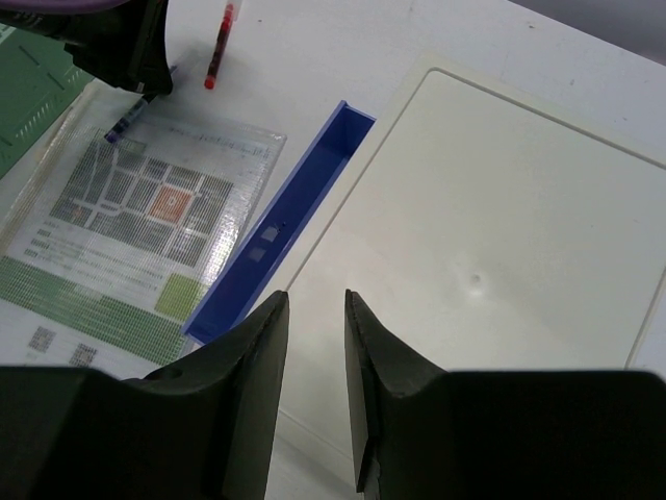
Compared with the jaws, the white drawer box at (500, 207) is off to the right.
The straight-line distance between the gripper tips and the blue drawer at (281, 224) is 200 mm.
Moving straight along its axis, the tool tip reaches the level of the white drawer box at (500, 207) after 72 mm.
